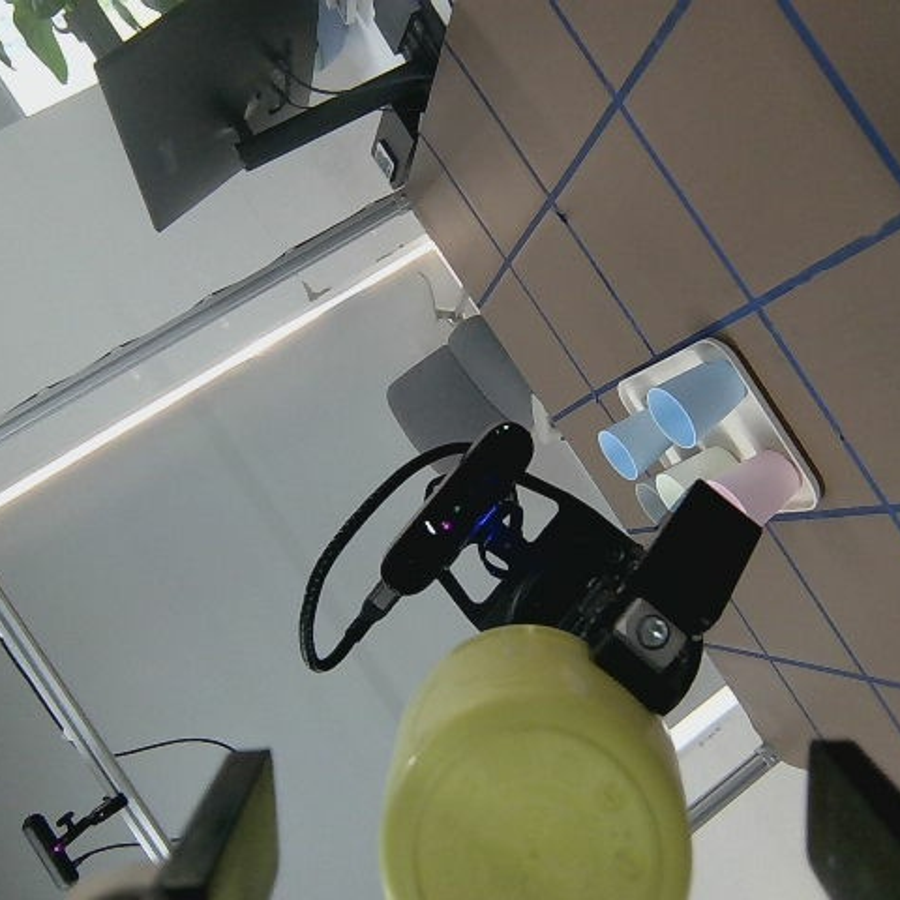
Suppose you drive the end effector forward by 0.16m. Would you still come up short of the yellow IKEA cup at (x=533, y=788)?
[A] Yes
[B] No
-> [B]
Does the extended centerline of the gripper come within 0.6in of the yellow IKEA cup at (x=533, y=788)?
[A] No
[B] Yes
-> [A]
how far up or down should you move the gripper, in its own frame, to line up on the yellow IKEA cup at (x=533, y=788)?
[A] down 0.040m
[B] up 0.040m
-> [A]
